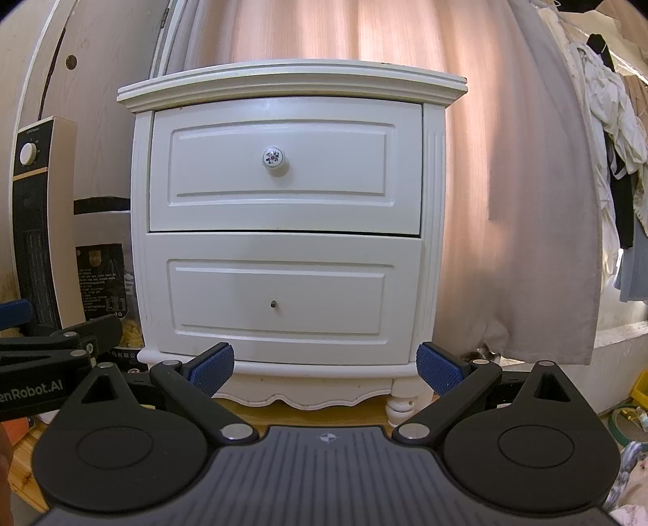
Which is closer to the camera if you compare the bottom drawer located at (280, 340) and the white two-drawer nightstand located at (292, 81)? the white two-drawer nightstand
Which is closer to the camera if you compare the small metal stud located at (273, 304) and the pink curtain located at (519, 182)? the small metal stud
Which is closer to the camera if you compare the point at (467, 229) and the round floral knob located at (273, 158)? the round floral knob located at (273, 158)
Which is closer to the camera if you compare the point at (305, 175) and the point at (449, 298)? the point at (305, 175)
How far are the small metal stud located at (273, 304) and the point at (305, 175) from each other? approx. 17.8 centimetres
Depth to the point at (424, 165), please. approx. 37.9 centimetres
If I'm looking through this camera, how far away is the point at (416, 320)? approx. 42.1 centimetres
